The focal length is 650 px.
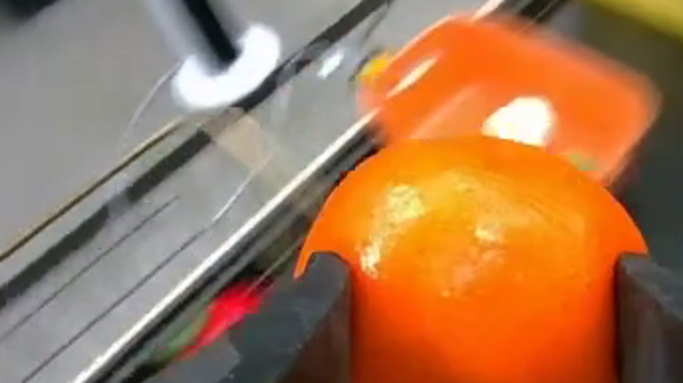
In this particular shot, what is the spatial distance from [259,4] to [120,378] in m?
1.857

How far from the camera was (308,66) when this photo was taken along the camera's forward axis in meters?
1.833

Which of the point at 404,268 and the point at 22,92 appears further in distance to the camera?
the point at 22,92

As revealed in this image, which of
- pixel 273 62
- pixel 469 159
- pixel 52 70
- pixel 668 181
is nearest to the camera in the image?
pixel 469 159

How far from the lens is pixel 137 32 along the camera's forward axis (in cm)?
215.3

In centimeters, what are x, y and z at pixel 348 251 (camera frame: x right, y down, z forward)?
(0.1, 1.0, 10.6)

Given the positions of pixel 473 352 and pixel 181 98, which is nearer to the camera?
pixel 473 352

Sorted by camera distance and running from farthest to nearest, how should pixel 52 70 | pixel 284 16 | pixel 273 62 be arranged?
pixel 52 70 → pixel 284 16 → pixel 273 62

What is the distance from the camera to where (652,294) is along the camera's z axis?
0.085m

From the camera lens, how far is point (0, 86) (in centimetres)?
220.1

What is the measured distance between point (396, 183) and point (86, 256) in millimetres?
1633

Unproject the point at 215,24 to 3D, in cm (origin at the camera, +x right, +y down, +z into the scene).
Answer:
(-32.8, -44.3, 174.3)

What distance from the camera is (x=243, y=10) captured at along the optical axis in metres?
2.095

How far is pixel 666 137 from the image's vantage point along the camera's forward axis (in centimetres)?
38.3

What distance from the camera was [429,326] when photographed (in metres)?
0.096

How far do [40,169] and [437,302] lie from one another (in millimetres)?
1973

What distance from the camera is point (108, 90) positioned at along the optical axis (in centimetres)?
201.4

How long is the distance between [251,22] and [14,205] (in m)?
0.839

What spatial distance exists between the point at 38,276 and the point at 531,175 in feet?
5.587

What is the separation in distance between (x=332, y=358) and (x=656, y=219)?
32.0 cm

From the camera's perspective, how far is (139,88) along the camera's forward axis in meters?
1.967

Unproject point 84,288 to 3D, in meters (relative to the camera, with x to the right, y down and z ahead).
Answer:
(-0.579, 0.221, 1.559)

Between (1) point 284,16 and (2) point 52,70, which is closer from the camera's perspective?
(1) point 284,16
